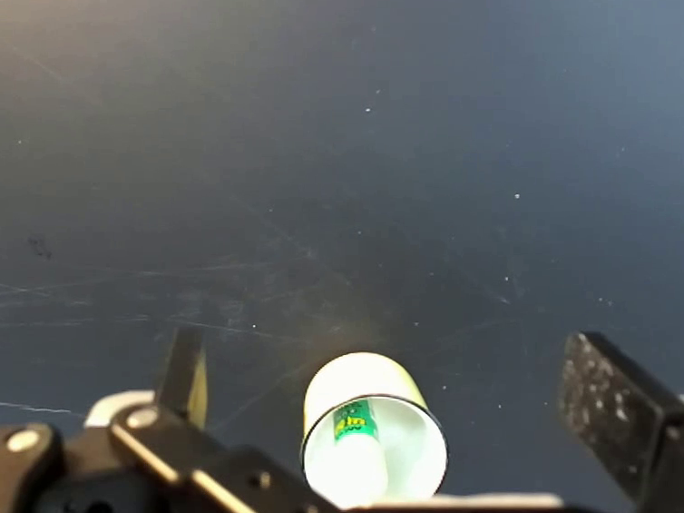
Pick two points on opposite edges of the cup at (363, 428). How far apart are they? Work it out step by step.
True size ≈ 8.5 cm
Endpoints: (304, 434), (437, 421)
Apparent size = sqrt((437 - 304)^2 + (434 - 421)^2) = 134 px
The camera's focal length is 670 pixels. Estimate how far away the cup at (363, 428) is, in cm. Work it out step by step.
Distance = focal length * true size / apparent size = 670 * 8.5 / 134 = 42.5 cm
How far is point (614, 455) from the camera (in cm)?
13.7
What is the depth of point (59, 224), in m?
0.482
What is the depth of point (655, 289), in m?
0.478
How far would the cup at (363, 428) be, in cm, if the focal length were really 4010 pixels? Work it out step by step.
Distance = focal length * true size / apparent size = 4010 * 8.5 / 134 = 254.4 cm
